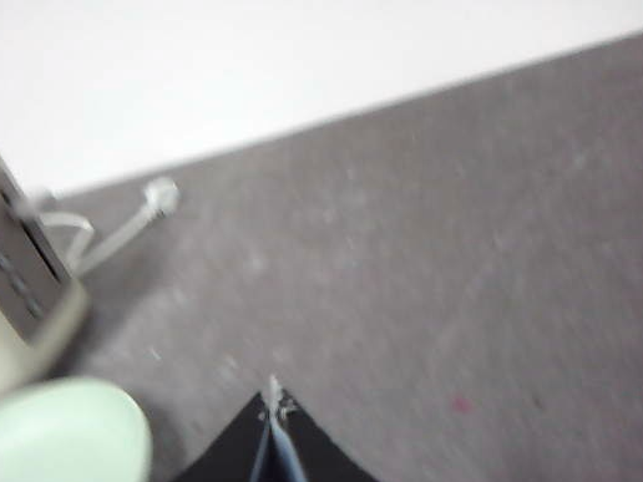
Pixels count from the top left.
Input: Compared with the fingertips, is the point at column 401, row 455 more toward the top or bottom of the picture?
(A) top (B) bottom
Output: B
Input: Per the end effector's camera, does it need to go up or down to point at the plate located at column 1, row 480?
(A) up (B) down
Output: B
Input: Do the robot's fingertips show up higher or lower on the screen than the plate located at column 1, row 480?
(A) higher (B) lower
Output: A
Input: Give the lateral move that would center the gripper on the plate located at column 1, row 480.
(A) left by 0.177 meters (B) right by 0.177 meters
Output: A
